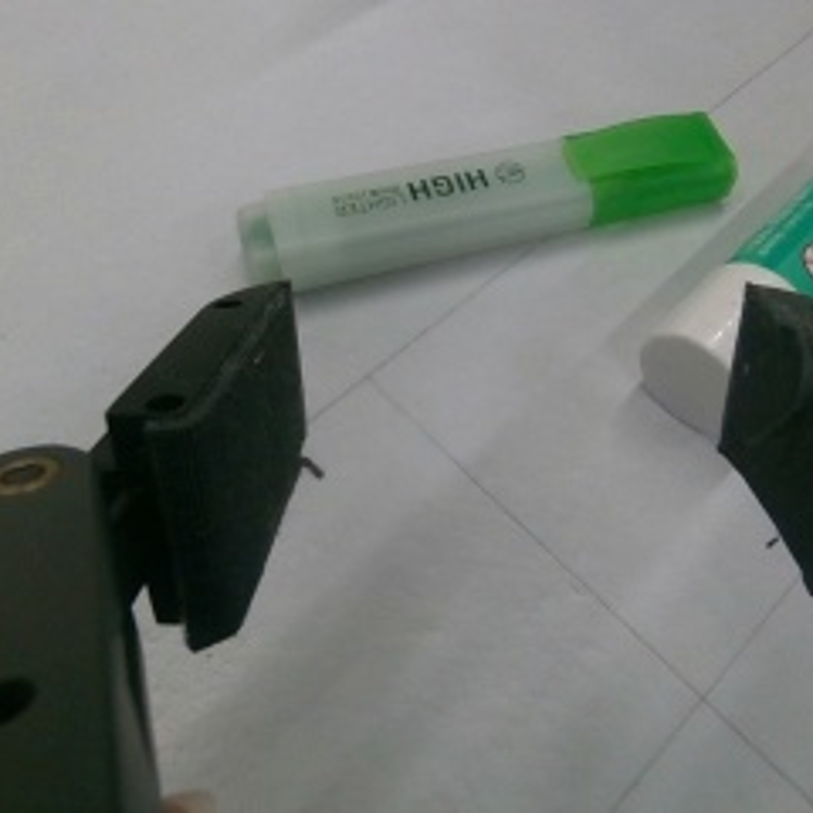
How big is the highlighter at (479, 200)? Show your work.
Actual size ~ 11.9 cm
Edges: (245, 250), (728, 147)
Size in pixels = sqrt((728 - 245)**2 + (250 - 147)**2) = 494 px
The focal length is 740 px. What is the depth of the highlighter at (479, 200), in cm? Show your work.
Distance = focal length * actual size / size in pixels = 740 * 11.9 / 494 = 17.8 cm
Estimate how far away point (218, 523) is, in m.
0.080
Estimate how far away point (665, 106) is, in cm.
20.6
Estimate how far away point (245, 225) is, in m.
0.165
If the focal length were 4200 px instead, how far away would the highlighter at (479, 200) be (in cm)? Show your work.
Distance = focal length * actual size / size in pixels = 4200 * 11.9 / 494 = 101.2 cm
